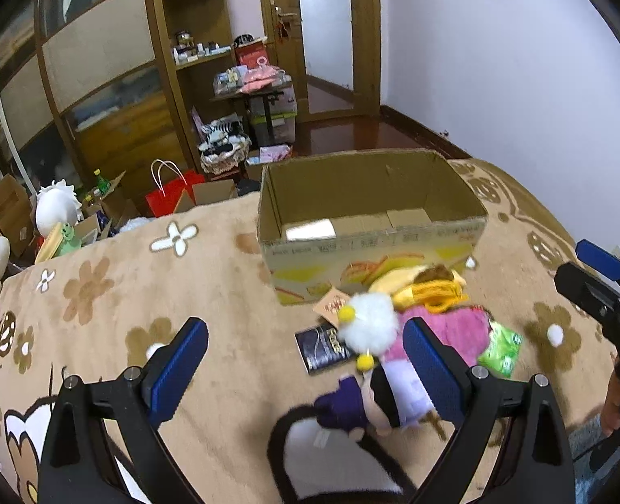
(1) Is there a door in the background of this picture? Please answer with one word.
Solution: Yes
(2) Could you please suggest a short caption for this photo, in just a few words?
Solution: Robot grippers over a cluttered bed
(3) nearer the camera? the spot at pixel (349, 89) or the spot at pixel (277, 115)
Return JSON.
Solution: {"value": "spot at pixel (277, 115)"}
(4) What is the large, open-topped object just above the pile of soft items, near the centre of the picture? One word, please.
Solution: Box
